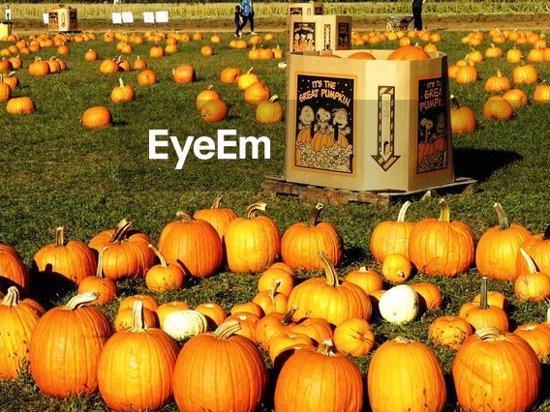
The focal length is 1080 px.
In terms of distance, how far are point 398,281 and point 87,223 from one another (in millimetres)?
3345

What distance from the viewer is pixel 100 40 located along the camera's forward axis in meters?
37.3

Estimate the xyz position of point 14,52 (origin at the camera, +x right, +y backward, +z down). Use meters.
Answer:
(-7.23, -29.86, -4.26)

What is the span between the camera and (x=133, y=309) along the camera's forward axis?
6.06m

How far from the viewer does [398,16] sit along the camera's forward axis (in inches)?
1633

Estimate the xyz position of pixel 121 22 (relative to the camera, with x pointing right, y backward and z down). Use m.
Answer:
(-6.88, -48.13, -8.24)

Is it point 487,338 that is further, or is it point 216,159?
point 216,159

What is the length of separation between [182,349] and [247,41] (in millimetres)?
28002

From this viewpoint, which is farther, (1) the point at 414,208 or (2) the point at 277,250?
(1) the point at 414,208

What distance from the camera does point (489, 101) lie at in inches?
625

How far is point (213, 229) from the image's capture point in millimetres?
8274

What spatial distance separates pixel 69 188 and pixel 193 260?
411cm

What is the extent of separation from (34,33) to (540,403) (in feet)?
134

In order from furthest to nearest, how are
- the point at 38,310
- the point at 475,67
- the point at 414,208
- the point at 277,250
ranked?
the point at 475,67, the point at 414,208, the point at 277,250, the point at 38,310

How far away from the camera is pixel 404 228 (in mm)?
8225

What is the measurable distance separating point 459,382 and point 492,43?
82.8ft

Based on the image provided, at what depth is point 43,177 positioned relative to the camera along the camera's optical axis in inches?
491

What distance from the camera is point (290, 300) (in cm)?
677

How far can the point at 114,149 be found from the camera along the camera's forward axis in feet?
46.9

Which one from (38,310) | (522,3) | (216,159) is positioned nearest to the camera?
(38,310)

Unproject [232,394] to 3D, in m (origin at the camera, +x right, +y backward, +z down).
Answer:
(-0.21, -5.48, 0.94)

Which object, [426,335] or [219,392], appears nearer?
[219,392]

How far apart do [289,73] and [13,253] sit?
416cm
